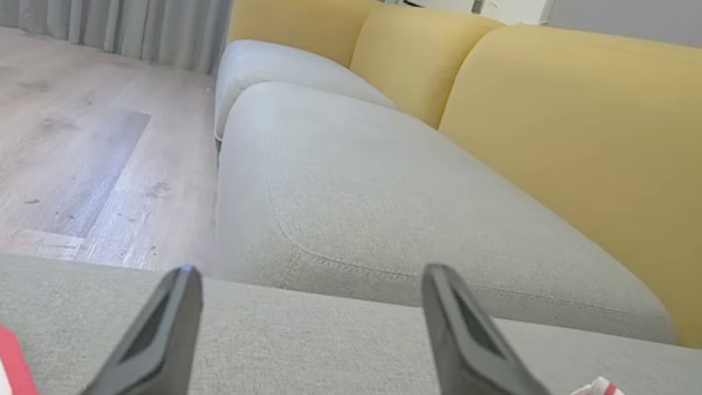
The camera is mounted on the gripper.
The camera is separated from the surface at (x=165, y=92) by 2.7 m.
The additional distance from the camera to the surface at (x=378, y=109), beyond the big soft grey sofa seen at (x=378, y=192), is 0.7 m.
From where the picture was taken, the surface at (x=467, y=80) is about 1.6 m away.
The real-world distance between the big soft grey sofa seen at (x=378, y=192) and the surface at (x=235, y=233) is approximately 0.2 m.
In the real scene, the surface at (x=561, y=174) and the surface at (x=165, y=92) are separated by 2.1 m, point to point.
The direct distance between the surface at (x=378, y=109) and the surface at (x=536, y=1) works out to 0.8 m.
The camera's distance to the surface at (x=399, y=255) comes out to 0.6 m.
